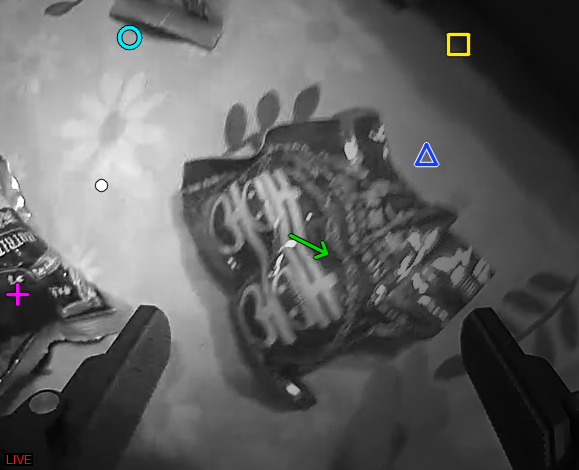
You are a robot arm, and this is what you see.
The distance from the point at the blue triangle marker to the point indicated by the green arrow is 2.8 inches.
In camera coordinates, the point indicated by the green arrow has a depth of 4.9 inches.
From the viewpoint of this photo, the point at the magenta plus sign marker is 4.9 inches away.
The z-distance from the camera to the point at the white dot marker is 6.9 inches.
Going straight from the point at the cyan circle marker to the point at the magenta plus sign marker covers 5.3 inches.
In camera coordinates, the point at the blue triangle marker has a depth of 6.5 inches.
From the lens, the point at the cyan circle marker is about 7.5 inches away.
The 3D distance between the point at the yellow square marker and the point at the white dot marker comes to 6.7 inches.
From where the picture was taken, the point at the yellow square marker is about 6.9 inches away.
